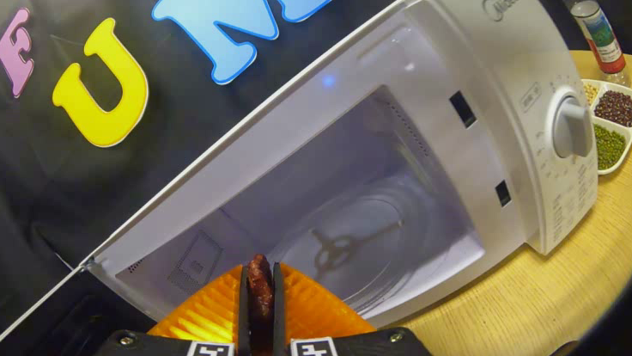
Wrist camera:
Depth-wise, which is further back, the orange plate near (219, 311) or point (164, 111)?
It's point (164, 111).

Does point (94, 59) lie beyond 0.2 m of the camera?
Yep.

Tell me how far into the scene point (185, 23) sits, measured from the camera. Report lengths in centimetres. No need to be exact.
The camera is 46 cm from point (185, 23).

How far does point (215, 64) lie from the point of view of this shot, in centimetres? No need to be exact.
About 50 cm from the camera.

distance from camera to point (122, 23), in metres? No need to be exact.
0.45 m.

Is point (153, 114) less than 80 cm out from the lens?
Yep.

